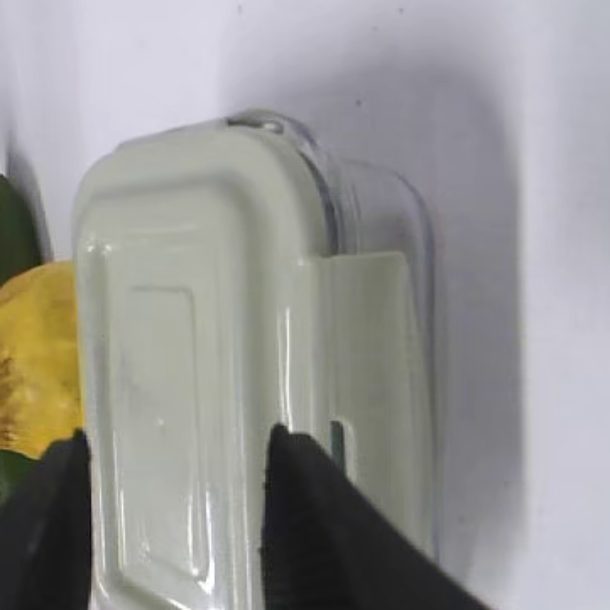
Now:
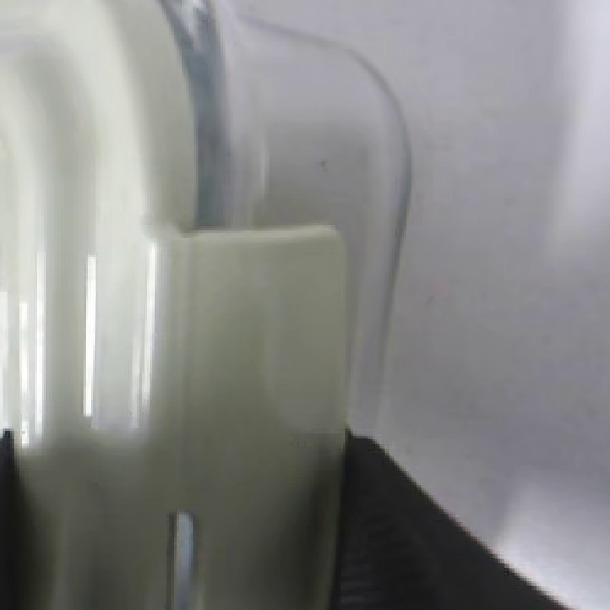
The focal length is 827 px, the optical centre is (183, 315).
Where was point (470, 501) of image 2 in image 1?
[463, 429]
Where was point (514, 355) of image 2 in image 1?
[468, 330]
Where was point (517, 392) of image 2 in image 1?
[474, 351]
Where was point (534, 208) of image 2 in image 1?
[460, 244]
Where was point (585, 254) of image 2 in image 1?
[491, 261]
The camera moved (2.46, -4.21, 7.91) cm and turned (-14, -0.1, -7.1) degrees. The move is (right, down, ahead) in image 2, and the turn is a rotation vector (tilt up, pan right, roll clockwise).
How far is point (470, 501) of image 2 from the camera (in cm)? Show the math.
Same point in image 1: (463, 429)
Lens distortion: small
Without the rotation = (463, 429) rotated by (14, 0.1, 7.1) degrees = (459, 260)
Parallax in y = 260 - 501 = -241 px
Pixels from centre = 260 - 315 = -55 px
Depth = (focal length * move down - pixels from centre * move ahead) / parallax = (827 * (-4.21) - (-55) * 7.91) / (-241) = (-3481.67 - (-435.05)) / (-241) = -3046.62 / (-241) = 12.6 cm
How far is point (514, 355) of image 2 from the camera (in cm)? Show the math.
Same point in image 1: (468, 330)
Lens distortion: small
Without the rotation = (468, 330) rotated by (14, 0.1, 7.1) degrees = (484, 162)
Parallax in y = 162 - 355 = -193 px
Pixels from centre = 162 - 315 = -153 px
Depth = (focal length * move down - pixels from centre * move ahead) / parallax = (827 * (-4.21) - (-153) * 7.91) / (-193) = (-3481.67 - (-1210.23)) / (-193) = -2271.44 / (-193) = 11.8 cm
